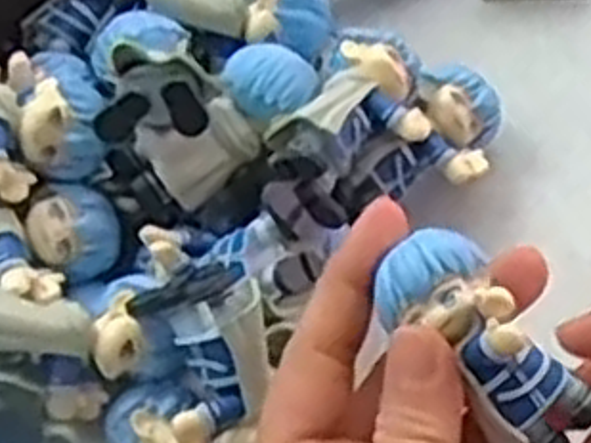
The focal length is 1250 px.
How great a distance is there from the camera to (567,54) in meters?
0.406

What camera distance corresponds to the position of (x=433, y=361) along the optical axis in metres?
0.279

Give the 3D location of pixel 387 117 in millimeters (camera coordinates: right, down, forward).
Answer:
(26, -30, 357)

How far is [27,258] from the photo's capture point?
34.9 centimetres

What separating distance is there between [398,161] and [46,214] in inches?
3.92

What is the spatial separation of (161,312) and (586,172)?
0.455 feet

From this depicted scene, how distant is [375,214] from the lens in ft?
0.997

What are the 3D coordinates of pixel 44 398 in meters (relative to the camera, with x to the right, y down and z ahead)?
(-0.063, 0.045, 0.334)

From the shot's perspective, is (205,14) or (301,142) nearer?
(301,142)

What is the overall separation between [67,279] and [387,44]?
112mm

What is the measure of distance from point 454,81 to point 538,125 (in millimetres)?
34

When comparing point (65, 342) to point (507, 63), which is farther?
point (507, 63)

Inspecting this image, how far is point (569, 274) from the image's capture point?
1.198 ft

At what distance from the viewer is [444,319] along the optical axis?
282 millimetres

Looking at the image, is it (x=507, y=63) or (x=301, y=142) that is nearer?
(x=301, y=142)

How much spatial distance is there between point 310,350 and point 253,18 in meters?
0.133

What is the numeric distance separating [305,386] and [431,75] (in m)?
0.129

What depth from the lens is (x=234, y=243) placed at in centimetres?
34.2

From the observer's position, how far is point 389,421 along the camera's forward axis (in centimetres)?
27.9

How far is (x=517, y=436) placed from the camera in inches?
11.21

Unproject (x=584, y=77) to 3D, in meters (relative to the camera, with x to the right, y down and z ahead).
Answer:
(0.094, -0.047, 0.400)
